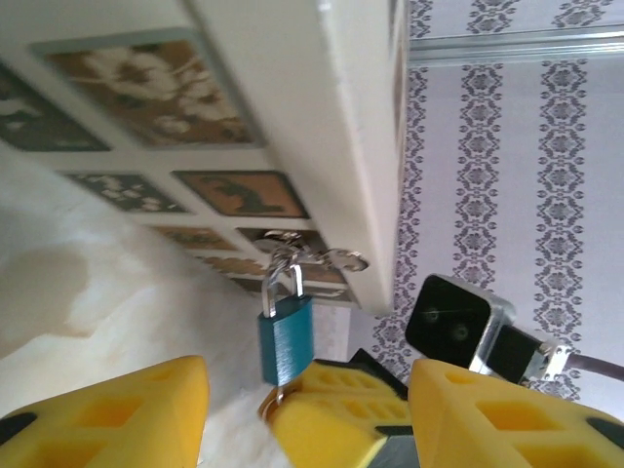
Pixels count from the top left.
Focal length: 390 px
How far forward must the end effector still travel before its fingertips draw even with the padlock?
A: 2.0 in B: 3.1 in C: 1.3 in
C
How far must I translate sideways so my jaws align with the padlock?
0.3 in left
